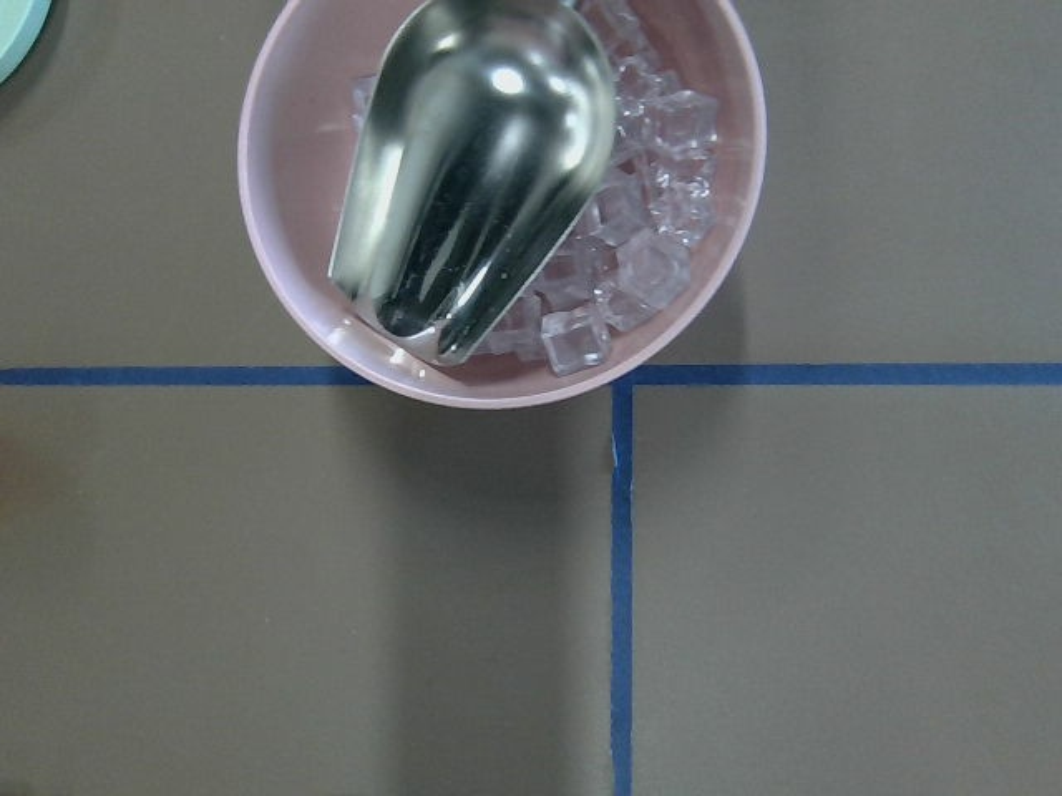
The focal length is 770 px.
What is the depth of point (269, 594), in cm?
39.6
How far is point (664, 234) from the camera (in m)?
0.324
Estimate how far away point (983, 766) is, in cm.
34.6
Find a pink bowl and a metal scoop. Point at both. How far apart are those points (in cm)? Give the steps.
Pink bowl: pixel (296, 133), depth ≈ 33.0 cm
Metal scoop: pixel (485, 148), depth ≈ 30.0 cm
Gap across the image ≈ 8.5 cm
Depth gap = 33.0 − 30.0 = 3.0 cm
Straight-line distance = √(gap across the image² + depth gap²) = √(8.5² + 3.0²) = 9.0 cm
